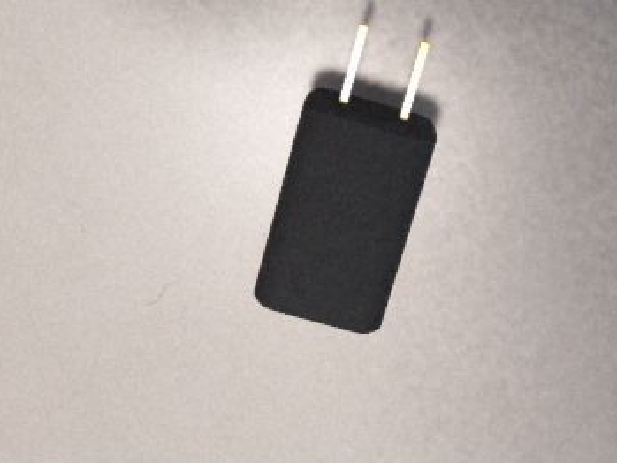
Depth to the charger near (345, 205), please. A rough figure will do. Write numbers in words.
twenty-four centimetres
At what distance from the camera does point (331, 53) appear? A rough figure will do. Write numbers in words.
twenty-five centimetres
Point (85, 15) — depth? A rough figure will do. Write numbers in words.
twenty-five centimetres
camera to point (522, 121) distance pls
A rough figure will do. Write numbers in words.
twenty-five centimetres
